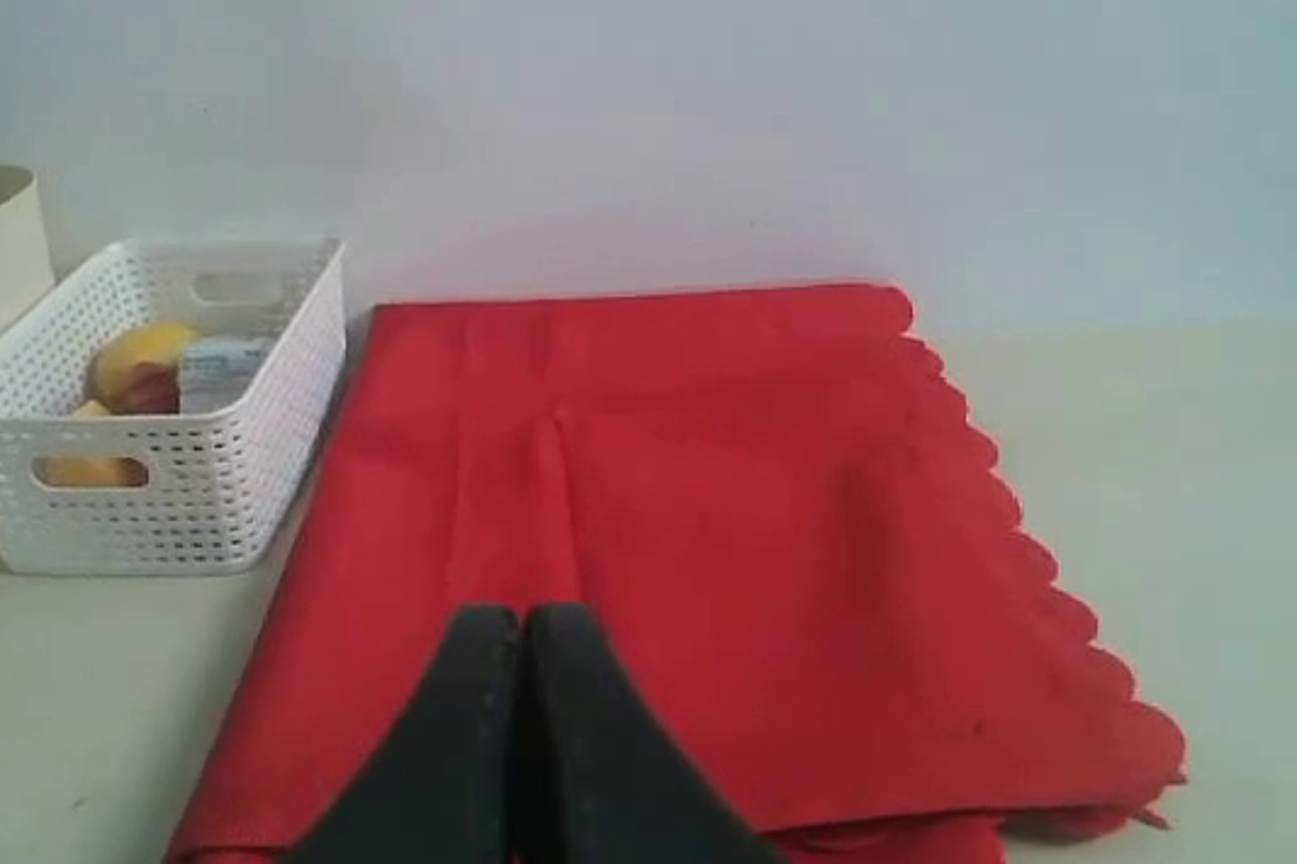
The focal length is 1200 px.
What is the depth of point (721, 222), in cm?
68.4
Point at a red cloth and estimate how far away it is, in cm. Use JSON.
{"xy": [748, 473], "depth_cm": 57.0}
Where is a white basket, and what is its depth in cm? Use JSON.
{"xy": [208, 509], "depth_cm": 53.5}
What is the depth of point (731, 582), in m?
0.501
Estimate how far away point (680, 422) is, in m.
0.613
